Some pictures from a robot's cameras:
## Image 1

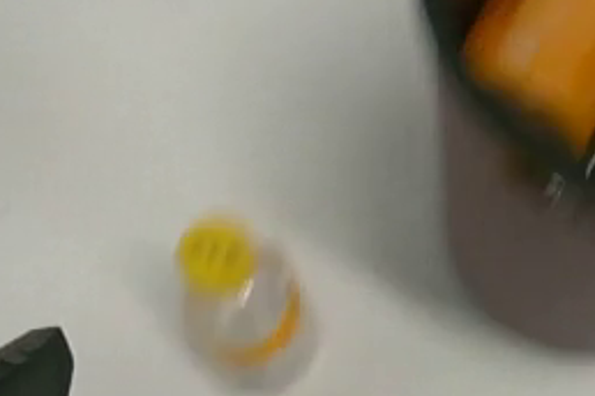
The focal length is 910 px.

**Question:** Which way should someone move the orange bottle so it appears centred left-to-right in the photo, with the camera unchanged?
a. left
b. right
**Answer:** a

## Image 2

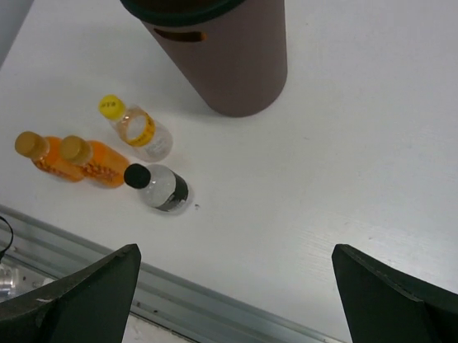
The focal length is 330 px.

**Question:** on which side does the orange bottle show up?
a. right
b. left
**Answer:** b

